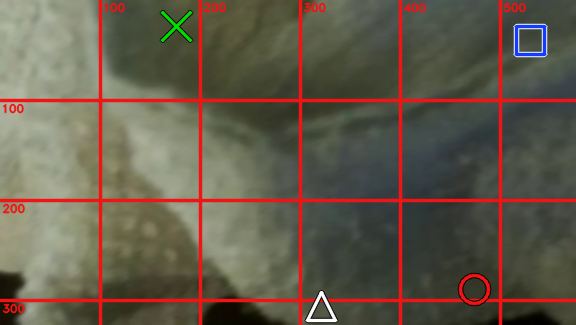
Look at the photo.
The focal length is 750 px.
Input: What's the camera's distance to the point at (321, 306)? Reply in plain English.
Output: 111 millimetres or so.
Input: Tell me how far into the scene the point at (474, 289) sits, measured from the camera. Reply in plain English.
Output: I'd say 111 millimetres.
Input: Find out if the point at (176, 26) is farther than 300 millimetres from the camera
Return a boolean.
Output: False
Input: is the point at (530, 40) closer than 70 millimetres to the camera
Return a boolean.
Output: False
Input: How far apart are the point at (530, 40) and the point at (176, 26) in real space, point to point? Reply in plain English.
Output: It's about 55 millimetres.
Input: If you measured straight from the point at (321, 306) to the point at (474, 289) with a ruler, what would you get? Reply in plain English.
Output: Close to 24 millimetres.
